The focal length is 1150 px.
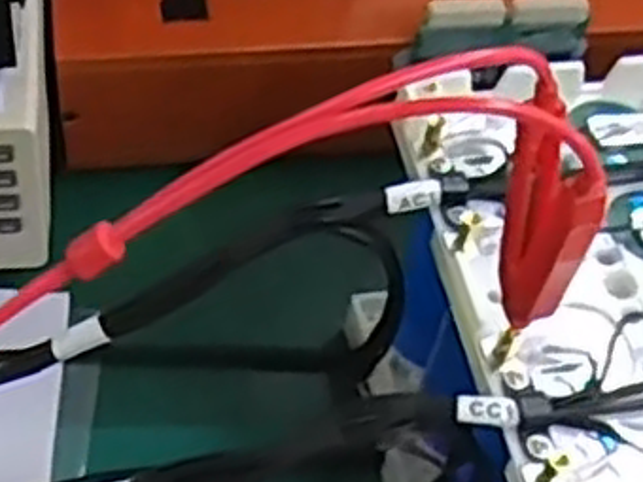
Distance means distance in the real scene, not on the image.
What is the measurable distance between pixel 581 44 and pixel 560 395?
0.238 m

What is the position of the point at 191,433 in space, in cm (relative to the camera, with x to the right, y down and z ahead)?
(-5.7, 8.4, 50.1)

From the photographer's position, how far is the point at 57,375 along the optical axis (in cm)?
50.5

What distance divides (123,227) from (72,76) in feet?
0.875

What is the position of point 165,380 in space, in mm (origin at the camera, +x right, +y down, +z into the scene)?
(-71, 63, 516)

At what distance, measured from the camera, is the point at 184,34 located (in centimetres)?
52.3

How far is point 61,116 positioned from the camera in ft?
1.746

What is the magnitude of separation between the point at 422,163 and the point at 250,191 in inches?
5.52

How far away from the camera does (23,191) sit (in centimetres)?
44.1

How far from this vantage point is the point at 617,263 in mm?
383

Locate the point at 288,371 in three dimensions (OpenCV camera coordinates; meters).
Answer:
(-0.015, 0.059, 0.523)

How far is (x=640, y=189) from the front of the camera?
40.6 cm

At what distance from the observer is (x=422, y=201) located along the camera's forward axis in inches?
15.16

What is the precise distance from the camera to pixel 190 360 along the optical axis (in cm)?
52.4

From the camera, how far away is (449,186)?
39.4 cm
